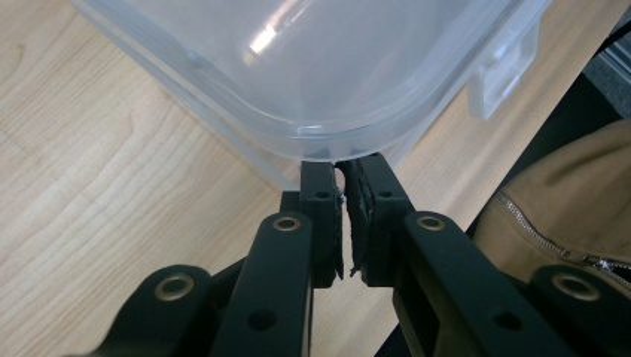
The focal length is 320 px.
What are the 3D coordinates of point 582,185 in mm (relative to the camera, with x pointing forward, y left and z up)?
(302, -252, -6)

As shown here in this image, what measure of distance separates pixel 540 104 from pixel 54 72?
40.1 centimetres

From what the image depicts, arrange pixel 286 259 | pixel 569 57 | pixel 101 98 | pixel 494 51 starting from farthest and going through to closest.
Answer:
pixel 569 57 → pixel 101 98 → pixel 494 51 → pixel 286 259

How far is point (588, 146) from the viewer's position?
1.086 feet

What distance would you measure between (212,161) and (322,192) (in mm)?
176

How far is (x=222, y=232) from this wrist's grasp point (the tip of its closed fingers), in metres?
0.155

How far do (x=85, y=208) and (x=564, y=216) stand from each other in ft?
1.315

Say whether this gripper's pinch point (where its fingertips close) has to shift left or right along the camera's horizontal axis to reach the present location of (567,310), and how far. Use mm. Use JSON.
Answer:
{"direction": "right", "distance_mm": 32}

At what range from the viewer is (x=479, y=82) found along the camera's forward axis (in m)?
0.187

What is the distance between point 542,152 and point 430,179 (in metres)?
0.163

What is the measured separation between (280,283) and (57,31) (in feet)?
0.990

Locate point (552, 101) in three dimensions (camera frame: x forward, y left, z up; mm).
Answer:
(286, -212, 69)

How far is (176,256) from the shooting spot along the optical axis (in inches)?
9.18

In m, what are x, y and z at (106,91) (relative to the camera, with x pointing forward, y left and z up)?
(0.245, 0.160, 0.067)

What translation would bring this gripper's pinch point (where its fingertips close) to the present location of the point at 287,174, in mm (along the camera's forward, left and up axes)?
(138, 31, 5)

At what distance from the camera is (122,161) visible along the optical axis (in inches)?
9.41

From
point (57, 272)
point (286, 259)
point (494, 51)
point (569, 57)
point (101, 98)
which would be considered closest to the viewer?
point (286, 259)

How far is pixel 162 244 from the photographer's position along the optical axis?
0.233 meters

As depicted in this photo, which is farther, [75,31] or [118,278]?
[75,31]

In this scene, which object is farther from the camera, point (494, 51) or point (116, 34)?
point (116, 34)

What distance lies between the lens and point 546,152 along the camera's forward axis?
33.6 cm

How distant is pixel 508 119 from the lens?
0.913 feet

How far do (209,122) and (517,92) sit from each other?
26.5 centimetres

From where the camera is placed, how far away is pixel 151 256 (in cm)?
23.1

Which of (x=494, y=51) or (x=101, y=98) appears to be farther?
(x=101, y=98)

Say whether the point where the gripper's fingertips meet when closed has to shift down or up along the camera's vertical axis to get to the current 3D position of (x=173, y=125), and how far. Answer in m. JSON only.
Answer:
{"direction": "up", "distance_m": 0.043}

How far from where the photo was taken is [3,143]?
0.232 m
